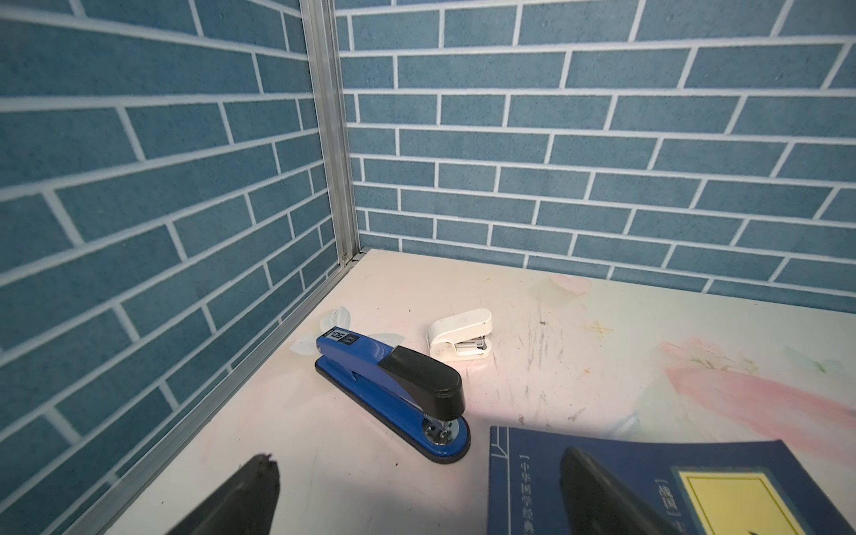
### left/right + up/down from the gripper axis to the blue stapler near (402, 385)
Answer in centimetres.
1.1 left / 6.8 down

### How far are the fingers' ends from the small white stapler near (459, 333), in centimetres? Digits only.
19.2

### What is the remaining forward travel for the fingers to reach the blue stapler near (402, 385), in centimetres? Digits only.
9.8

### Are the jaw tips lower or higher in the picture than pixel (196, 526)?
higher

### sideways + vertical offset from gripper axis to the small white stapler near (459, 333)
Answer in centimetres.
3.8 right / 7.8 down

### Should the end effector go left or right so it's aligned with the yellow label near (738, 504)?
right

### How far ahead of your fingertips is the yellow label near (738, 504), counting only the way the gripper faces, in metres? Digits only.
0.010

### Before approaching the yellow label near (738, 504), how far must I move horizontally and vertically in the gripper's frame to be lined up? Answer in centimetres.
13.3 right / 4.4 down

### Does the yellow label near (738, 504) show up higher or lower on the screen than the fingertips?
lower

